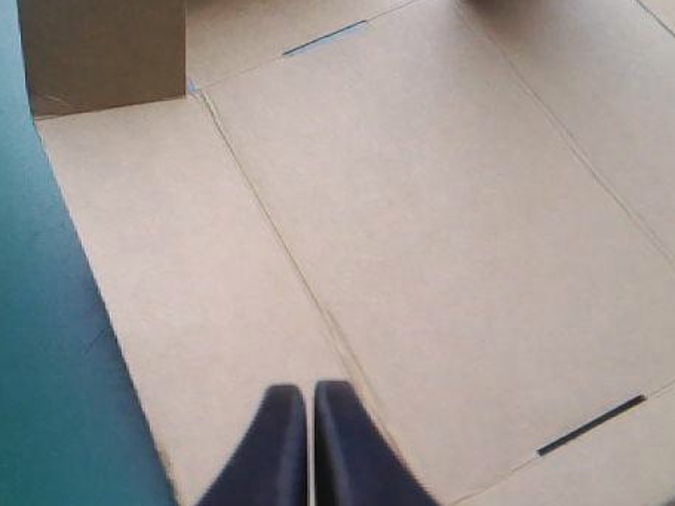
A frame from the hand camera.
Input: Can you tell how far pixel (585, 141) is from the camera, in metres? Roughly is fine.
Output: 0.40 metres
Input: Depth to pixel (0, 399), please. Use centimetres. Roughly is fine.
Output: 37 centimetres
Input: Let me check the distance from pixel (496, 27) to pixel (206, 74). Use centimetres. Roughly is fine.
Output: 17 centimetres
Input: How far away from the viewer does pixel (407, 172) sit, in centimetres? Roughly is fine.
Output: 39 centimetres
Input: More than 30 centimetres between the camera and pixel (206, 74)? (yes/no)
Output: Yes
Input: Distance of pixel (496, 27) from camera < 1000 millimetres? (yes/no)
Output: Yes
